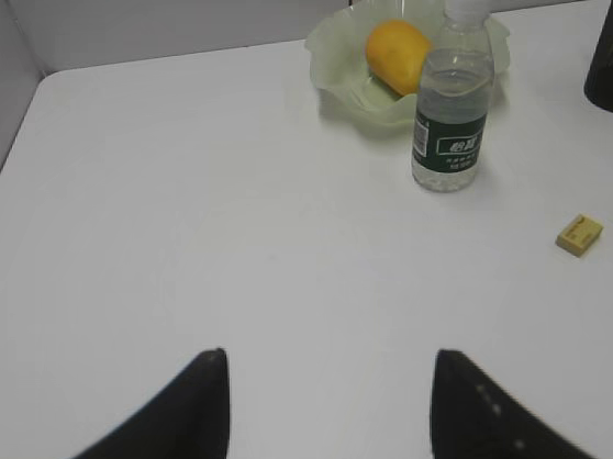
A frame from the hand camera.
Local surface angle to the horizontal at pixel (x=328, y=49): 53 degrees
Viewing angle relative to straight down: 43 degrees
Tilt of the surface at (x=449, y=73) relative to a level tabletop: 62 degrees
